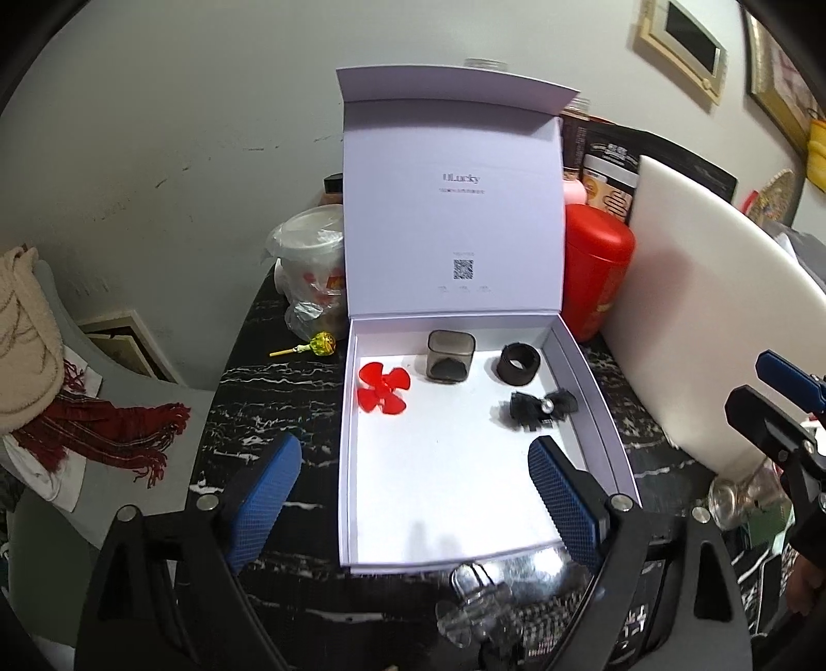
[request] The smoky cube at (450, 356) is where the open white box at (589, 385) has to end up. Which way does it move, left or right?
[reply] Left.
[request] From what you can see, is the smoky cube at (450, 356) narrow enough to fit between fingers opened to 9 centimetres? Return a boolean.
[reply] True
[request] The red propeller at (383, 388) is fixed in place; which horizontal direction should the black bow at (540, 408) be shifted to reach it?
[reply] Left.
